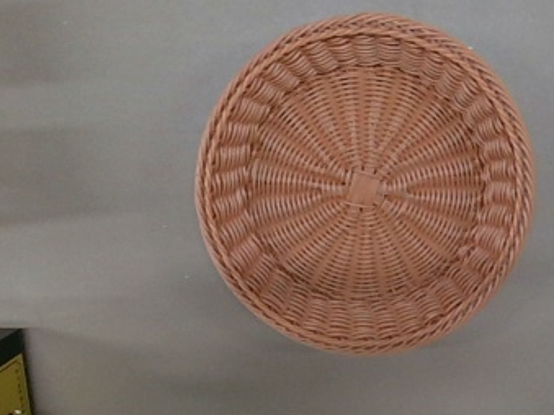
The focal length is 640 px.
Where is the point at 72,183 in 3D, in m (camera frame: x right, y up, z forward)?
(-0.192, 0.020, 0.639)

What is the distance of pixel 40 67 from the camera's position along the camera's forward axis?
0.628 m

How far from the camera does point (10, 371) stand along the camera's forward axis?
631mm

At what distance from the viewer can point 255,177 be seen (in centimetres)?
60.1

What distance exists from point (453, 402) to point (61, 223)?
0.429 metres

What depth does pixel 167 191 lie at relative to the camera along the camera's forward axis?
62.7 cm

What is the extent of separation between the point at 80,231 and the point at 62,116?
0.354 feet

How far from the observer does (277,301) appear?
1.922 ft

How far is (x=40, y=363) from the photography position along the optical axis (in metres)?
0.668

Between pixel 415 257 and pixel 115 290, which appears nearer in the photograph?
pixel 415 257

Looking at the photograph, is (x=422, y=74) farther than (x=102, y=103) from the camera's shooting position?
No

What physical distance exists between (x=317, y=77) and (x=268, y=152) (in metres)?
0.080

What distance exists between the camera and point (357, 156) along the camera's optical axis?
1.919ft

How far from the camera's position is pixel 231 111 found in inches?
22.00

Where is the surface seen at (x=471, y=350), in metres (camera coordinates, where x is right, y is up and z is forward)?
(0.195, -0.143, 0.608)

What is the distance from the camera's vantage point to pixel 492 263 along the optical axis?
545 mm

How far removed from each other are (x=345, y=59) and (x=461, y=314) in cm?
24.6

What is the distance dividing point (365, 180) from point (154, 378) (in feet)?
0.971

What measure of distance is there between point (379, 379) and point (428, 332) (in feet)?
0.324

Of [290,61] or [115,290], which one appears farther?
[115,290]

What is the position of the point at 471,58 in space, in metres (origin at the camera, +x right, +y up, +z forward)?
(0.159, 0.122, 0.518)
